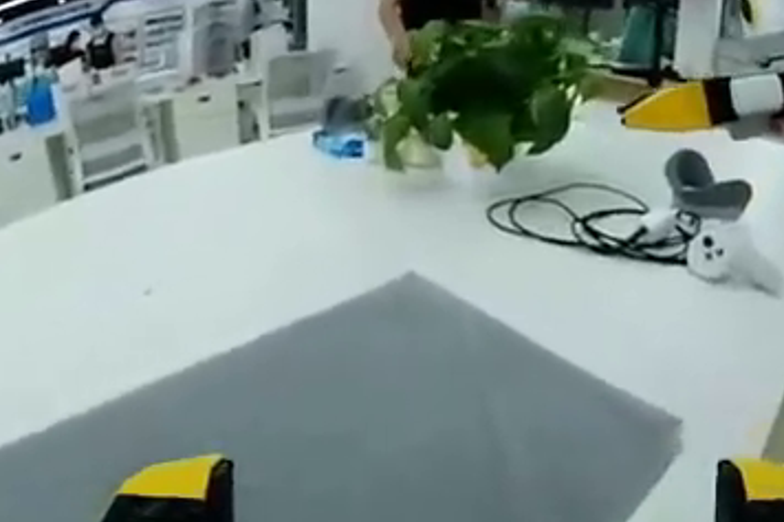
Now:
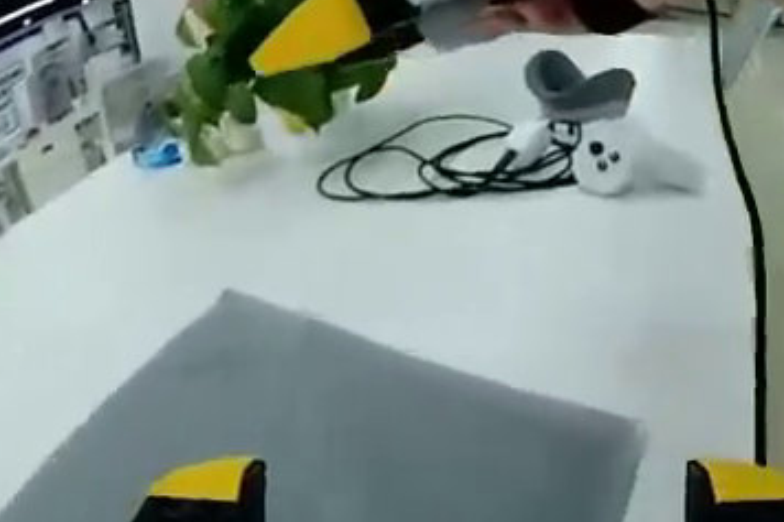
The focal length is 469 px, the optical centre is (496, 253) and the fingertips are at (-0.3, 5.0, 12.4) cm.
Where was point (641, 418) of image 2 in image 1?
[684, 419]
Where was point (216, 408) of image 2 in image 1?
[396, 352]
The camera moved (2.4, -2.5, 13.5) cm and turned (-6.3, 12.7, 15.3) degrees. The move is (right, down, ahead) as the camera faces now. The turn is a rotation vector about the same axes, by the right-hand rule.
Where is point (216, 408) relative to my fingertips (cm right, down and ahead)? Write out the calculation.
Match in image 1: (396, 352)
Lens distortion: too large to triangulate
Estimated depth ≈ 25.1 cm
Right of the camera ≈ -18.0 cm
Down from the camera ≈ 10.0 cm
Offset = (right, down, depth) − fingertips = (-18.0, 10.0, 25.1) − (-0.3, 5.0, 12.4) = (-17.7, 5.0, 12.7) cm
Between the fingers? no
